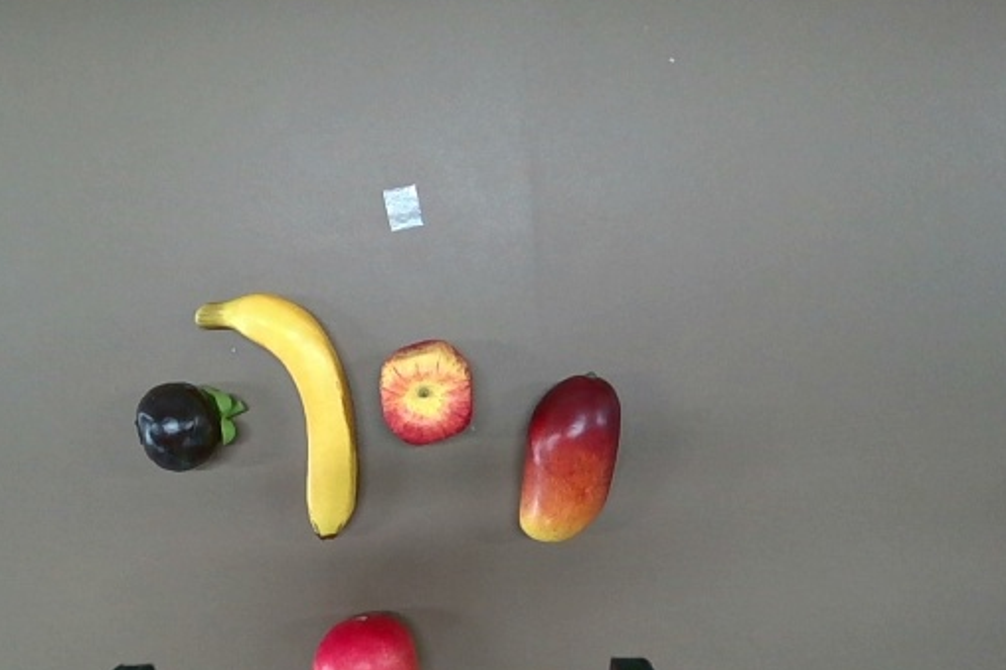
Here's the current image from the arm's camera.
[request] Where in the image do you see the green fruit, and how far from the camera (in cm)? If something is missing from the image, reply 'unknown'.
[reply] unknown
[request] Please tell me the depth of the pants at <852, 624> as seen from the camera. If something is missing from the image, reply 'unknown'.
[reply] unknown
[request] Looking at the dark purple fruit, how wide is it? If something is missing from the image, reply 'unknown'.
[reply] 5.5 cm
[request] Depth of the long yellow banana from the viewer? If something is missing from the image, reply 'unknown'.
[reply] 53.2 cm
